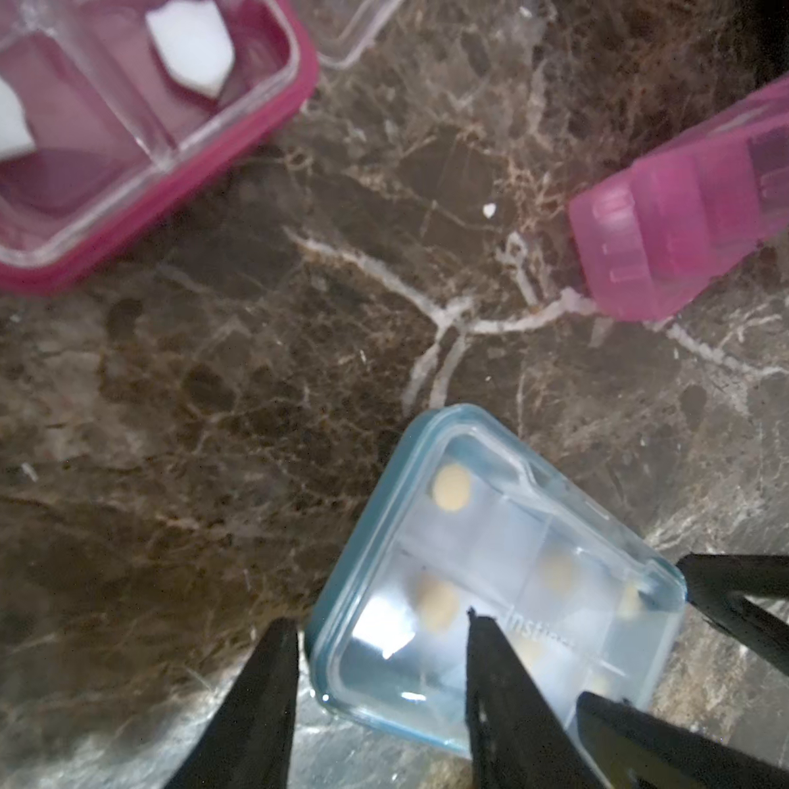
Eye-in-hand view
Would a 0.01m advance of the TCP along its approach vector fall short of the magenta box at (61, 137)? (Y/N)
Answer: Y.
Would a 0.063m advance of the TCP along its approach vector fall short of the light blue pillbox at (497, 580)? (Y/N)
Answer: N.
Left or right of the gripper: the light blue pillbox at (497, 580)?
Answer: right
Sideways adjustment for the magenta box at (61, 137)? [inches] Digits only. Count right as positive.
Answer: -2.1
